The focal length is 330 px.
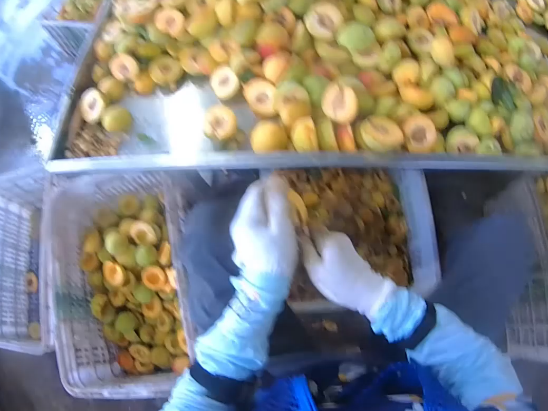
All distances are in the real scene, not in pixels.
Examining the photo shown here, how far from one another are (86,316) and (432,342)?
0.787m

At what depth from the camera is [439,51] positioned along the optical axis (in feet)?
1.553

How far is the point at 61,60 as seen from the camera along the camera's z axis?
1.194 metres

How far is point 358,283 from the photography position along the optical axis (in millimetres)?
349

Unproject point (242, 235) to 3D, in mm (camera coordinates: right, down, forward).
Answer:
(-34, 33, 356)

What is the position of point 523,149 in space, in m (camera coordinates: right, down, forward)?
(0.449, -0.093, 0.447)

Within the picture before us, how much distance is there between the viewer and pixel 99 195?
0.764m

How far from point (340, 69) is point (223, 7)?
0.248 metres

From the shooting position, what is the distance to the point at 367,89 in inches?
20.12

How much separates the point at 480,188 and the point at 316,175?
516 mm

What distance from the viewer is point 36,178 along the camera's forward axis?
758mm

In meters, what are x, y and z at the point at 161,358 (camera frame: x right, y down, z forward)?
(-0.289, 0.409, 0.756)

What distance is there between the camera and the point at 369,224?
703mm

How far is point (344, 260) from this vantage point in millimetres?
355

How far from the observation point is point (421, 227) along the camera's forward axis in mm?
628

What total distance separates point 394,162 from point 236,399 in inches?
15.92
